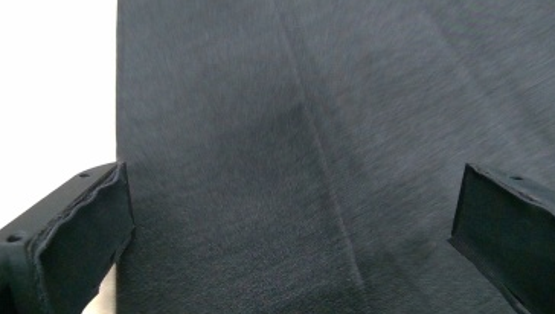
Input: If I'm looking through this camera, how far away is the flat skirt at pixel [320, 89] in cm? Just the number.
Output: 12
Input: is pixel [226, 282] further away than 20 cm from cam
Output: Nope.
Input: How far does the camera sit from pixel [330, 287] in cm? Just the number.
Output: 9
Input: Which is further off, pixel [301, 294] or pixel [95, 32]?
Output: pixel [95, 32]
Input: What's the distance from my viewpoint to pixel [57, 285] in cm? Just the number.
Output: 6
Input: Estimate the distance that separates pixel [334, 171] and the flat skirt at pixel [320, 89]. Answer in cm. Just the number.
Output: 3
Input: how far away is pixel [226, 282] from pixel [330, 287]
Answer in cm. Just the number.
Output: 3
